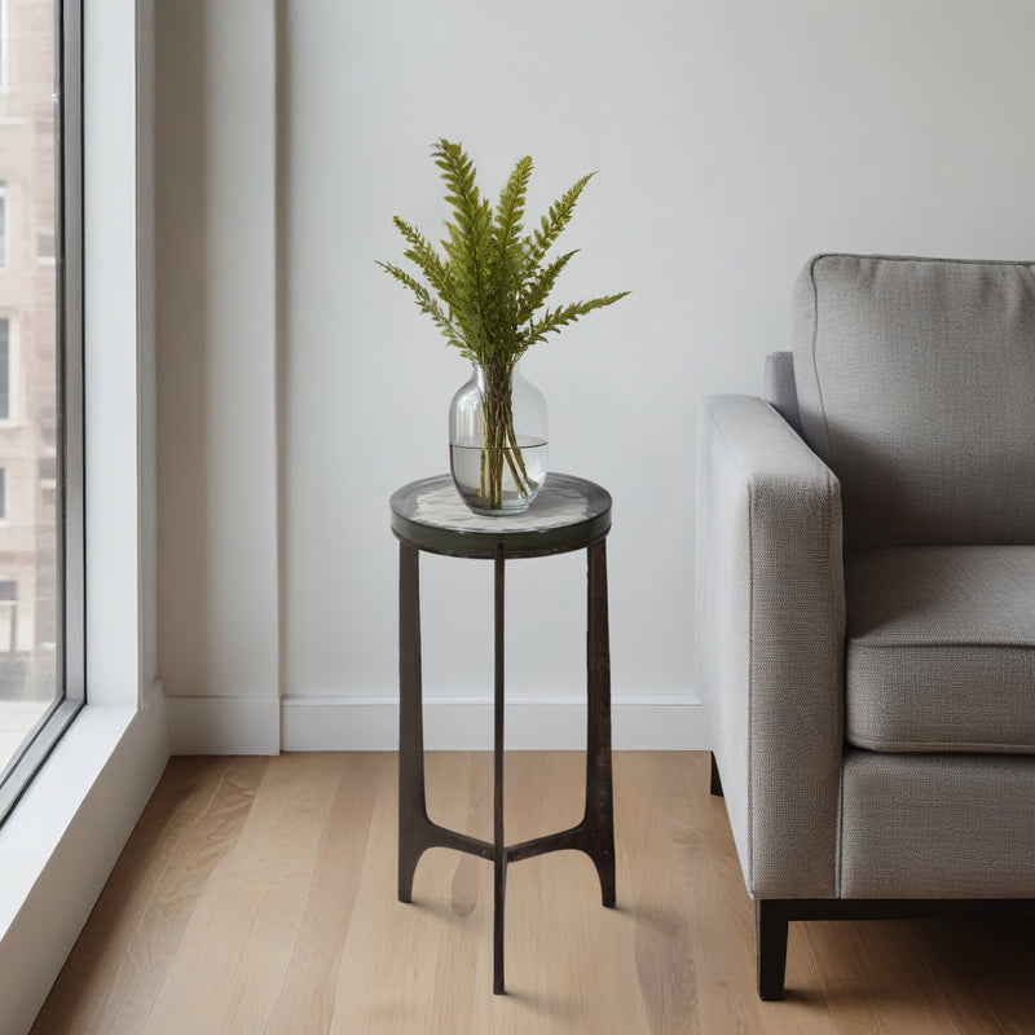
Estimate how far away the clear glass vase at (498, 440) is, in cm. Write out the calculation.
Endpoints: (498, 367), (498, 515)
Actual size ≈ 19.6 cm
Size in pixels = 515 - 367 = 148 px
Focal length ≈ 1170 px
Distance = focal length * actual size / size in pixels = 1170 * 19.6 / 148 = 154.9 cm
